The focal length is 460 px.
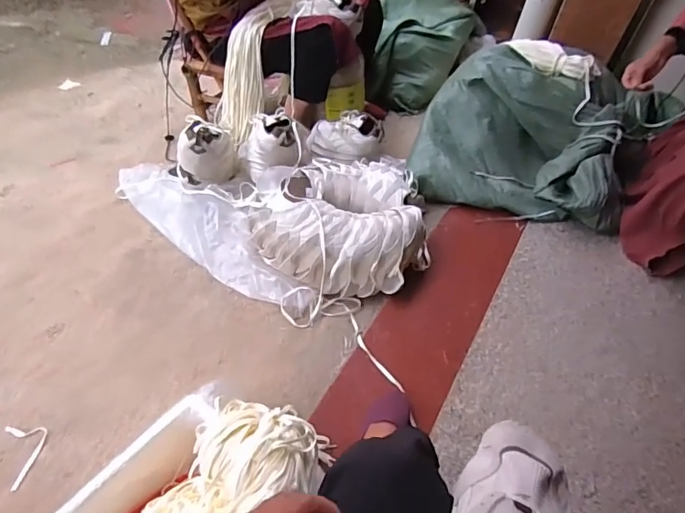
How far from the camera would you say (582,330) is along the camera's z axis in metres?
1.083

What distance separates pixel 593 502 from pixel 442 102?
1071 mm

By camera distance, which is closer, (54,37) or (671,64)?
(671,64)

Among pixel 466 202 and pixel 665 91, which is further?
pixel 665 91

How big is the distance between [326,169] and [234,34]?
517 millimetres

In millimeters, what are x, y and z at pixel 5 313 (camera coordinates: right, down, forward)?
(-802, 136, 1103)

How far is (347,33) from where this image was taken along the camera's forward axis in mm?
1296

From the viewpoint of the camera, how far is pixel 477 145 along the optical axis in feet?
4.537

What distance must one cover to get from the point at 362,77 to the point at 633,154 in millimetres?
837

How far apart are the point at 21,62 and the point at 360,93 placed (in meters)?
1.447

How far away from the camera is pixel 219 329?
42.31 inches

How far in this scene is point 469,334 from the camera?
105.6cm

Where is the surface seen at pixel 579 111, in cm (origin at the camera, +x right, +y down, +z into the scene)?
(69.3, -42.5, 136.3)

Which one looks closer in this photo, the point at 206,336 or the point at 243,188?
the point at 206,336

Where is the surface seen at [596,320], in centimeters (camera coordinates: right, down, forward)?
(59.9, 15.1, 110.0)

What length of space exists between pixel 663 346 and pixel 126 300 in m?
1.281

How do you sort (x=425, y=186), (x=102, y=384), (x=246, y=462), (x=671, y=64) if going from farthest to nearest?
(x=671, y=64)
(x=425, y=186)
(x=102, y=384)
(x=246, y=462)

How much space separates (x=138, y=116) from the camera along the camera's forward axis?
65.63 inches

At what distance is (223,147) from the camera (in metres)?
1.293

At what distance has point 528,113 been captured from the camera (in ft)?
4.565

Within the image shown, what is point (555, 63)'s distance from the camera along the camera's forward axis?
143.9 cm

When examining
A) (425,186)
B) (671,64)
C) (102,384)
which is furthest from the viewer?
(671,64)

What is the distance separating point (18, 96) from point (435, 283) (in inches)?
67.55
